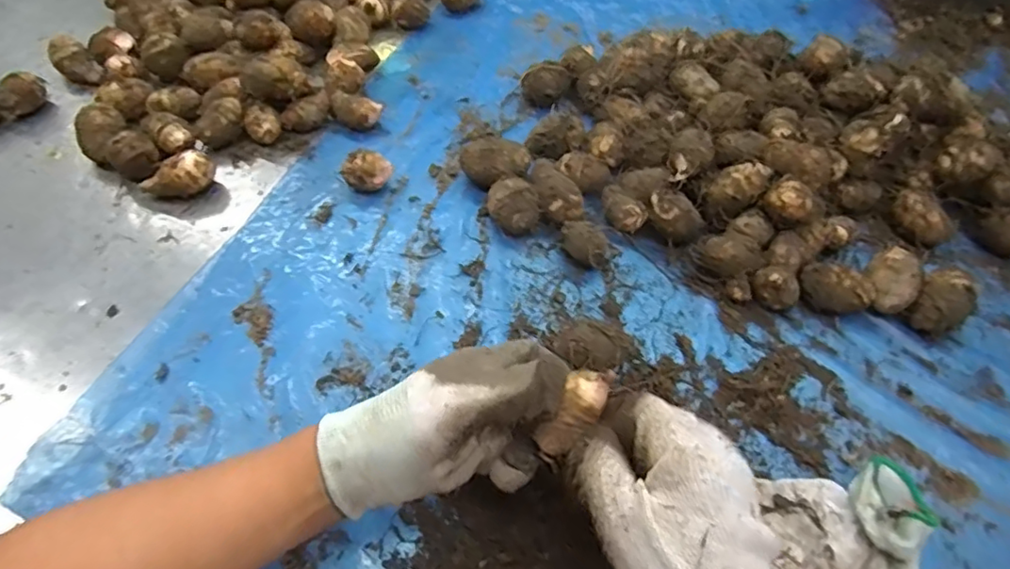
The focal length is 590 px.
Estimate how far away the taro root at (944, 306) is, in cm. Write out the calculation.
Opposite edges: (962, 270), (925, 334)
Actual span ≈ 5.8 cm
Span in the image = √((962 - 925)² + (334 - 270)²) = 74 px
Depth = focal length · actual span / span in the image = 590 · 5.8 / 74 = 46.2 cm
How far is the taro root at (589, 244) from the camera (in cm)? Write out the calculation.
Opposite edges: (561, 245), (610, 245)
Actual span ≈ 4.1 cm
Span in the image = 610 - 561 = 49 px
Depth = focal length · actual span / span in the image = 590 · 4.1 / 49 = 49.4 cm
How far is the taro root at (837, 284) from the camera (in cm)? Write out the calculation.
Opposite edges: (801, 287), (874, 287)
Actual span ≈ 5.8 cm
Span in the image = 874 - 801 = 73 px
Depth = focal length · actual span / span in the image = 590 · 5.8 / 73 = 46.9 cm
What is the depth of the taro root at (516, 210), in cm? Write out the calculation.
Opposite edges: (514, 176), (514, 236)
Actual span ≈ 5.1 cm
Span in the image = 236 - 176 = 60 px
Depth = focal length · actual span / span in the image = 590 · 5.1 / 60 = 50.1 cm
